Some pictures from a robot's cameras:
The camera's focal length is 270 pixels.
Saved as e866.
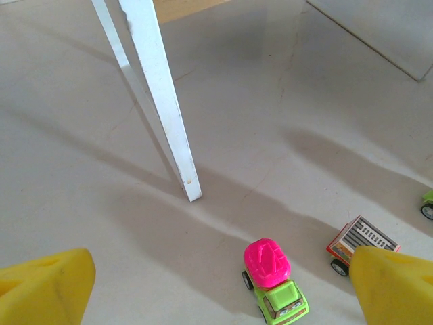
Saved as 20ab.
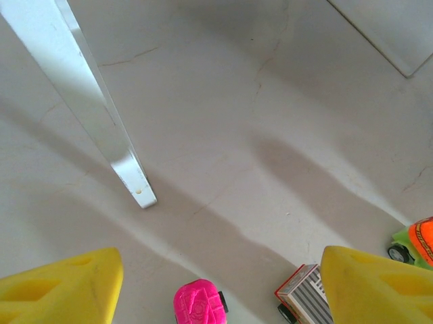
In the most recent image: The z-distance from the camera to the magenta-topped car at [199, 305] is fourteen centimetres.
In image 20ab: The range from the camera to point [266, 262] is eighteen centimetres.
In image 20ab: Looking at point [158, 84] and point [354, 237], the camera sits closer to point [354, 237].
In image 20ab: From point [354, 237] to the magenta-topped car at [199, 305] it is twelve centimetres.
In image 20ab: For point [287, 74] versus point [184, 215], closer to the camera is point [184, 215].
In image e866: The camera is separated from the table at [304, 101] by twenty-eight centimetres.
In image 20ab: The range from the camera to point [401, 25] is thirty centimetres.
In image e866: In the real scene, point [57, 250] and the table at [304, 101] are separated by twenty-seven centimetres, point to point.
